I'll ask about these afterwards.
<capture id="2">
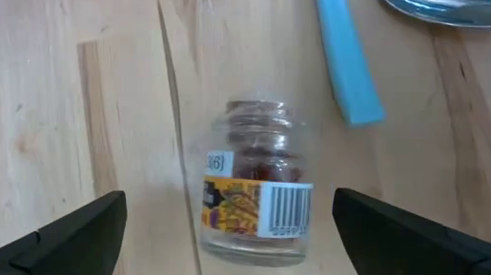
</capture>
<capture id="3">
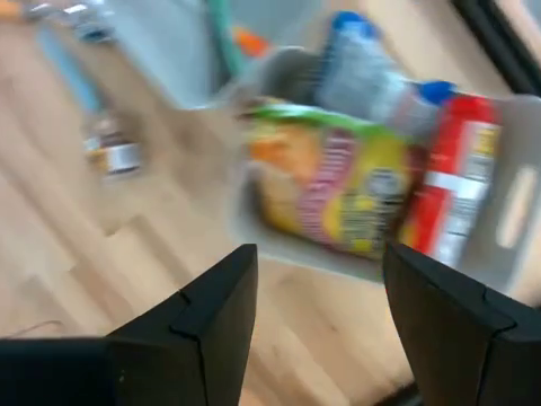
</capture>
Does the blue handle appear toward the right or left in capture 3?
left
